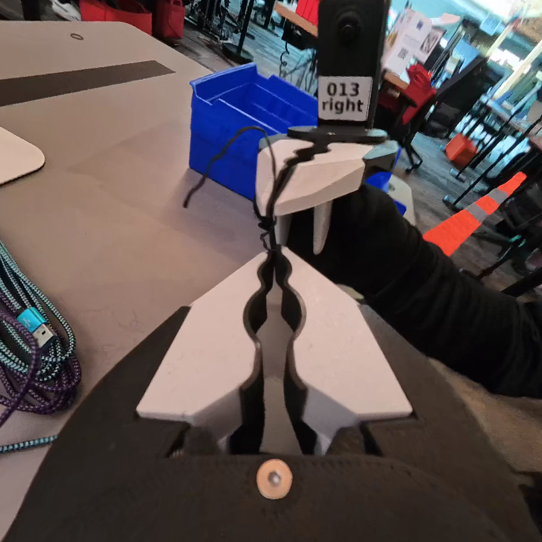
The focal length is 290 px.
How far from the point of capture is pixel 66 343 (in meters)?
0.19

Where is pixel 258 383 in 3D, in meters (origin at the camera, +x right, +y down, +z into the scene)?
(-0.003, 0.030, 0.074)

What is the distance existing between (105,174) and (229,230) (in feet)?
0.49

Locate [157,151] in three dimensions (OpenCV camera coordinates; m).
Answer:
(-0.153, -0.162, 0.397)

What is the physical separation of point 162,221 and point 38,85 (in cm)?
27.8

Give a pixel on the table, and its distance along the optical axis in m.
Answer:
(127,221), 0.297 m

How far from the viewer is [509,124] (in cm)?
340.6

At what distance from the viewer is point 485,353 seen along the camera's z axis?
0.32 m

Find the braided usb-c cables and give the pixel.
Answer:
(2,338)

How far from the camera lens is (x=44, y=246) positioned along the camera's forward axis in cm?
24.6

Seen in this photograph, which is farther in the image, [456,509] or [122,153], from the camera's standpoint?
[122,153]

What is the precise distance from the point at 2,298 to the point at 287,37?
1.91 meters

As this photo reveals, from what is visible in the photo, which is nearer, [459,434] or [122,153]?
[459,434]

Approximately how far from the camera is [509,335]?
316 mm

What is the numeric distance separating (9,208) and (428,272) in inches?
15.31

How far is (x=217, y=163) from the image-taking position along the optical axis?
0.38 metres

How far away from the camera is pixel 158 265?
276 mm

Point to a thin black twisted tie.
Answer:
(271, 213)

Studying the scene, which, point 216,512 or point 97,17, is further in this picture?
point 97,17

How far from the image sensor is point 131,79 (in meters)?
0.50
